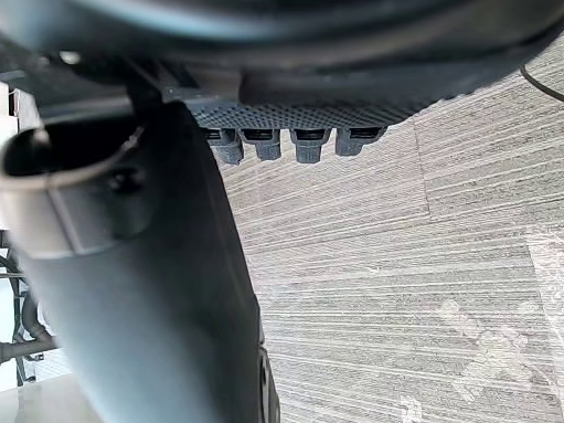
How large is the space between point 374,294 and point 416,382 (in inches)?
7.19

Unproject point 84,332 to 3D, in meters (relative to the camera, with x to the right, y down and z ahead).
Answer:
(-0.033, 0.020, 0.055)

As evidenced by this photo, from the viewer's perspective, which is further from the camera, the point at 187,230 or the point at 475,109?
the point at 475,109

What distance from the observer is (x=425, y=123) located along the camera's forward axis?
63.1 cm

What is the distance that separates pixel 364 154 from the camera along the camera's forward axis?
716mm

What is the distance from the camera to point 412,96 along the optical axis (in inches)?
2.94

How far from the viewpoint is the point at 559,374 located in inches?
19.42

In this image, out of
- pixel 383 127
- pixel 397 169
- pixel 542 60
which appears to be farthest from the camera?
pixel 397 169

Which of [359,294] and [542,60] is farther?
[359,294]

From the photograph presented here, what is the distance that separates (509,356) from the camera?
1.766 ft

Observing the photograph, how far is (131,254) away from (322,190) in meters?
0.75

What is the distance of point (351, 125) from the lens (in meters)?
0.10

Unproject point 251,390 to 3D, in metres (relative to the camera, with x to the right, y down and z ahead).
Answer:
(-0.007, 0.039, 0.070)

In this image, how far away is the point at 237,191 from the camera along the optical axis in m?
1.00

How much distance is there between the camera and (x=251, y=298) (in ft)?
0.24

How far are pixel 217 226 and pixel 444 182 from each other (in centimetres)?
62.8

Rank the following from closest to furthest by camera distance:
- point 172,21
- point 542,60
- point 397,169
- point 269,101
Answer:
point 172,21, point 269,101, point 542,60, point 397,169

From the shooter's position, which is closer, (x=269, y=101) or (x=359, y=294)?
(x=269, y=101)

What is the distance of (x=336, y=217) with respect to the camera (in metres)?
0.76

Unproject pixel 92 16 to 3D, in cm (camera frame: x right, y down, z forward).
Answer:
(-2.8, -2.8, 4.9)

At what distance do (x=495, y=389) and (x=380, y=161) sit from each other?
458 mm

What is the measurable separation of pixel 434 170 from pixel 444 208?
73 millimetres

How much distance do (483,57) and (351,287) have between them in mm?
714
